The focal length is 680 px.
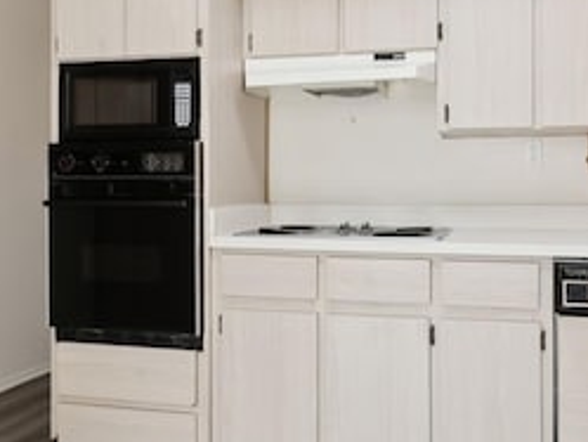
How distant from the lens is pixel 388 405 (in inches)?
101

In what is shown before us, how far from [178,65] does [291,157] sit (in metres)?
0.80

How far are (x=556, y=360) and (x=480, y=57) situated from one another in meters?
1.23

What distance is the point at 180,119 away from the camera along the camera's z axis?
279 cm

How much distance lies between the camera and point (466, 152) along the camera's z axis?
3098 millimetres

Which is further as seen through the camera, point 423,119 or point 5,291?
point 5,291

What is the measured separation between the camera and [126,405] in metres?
2.91

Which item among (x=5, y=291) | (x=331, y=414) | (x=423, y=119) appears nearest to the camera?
(x=331, y=414)

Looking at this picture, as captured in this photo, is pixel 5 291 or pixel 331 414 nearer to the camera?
pixel 331 414

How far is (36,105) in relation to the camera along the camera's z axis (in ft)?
14.8

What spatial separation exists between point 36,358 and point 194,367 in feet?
6.89

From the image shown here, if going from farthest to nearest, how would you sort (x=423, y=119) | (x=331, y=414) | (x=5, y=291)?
1. (x=5, y=291)
2. (x=423, y=119)
3. (x=331, y=414)

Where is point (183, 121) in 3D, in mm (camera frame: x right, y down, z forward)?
(-439, -401, 2791)

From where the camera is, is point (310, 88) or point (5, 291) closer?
point (310, 88)

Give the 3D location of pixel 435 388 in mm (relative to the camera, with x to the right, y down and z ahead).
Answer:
(530, 619, 2511)

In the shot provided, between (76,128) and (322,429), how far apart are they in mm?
1590

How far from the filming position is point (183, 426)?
9.28ft

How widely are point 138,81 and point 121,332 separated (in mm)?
1037

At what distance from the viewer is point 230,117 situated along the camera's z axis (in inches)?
117

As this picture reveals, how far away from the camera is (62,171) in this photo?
293cm

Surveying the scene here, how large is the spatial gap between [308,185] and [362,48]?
76 cm

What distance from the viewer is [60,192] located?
2.94m

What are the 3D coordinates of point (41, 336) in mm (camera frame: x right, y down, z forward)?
(-1607, 741, 4534)
